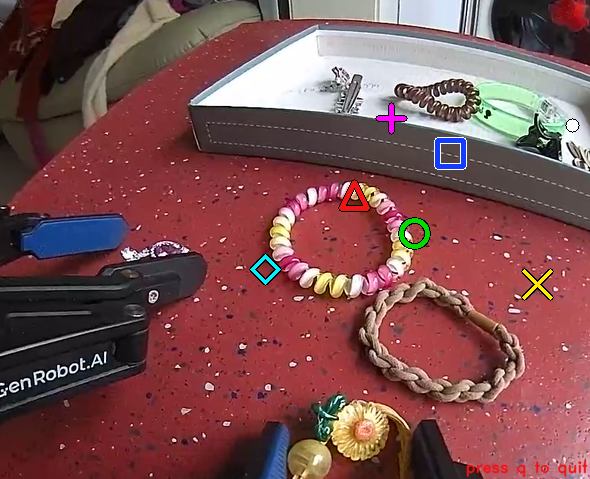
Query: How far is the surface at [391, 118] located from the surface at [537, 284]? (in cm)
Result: Close to 15.3 cm.
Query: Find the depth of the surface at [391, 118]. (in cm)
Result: It's about 26.0 cm away.
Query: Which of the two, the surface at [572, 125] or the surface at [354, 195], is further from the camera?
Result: It would be the surface at [572, 125].
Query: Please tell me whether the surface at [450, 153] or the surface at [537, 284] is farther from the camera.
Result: The surface at [450, 153] is the farther one.
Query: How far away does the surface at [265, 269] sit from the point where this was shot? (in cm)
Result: About 17.6 cm from the camera.
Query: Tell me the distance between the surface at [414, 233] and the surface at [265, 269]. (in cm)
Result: Just about 7.1 cm.
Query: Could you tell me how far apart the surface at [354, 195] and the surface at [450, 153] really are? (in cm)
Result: Roughly 5.3 cm.
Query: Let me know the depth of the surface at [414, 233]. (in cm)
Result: I'd estimate 18.2 cm.
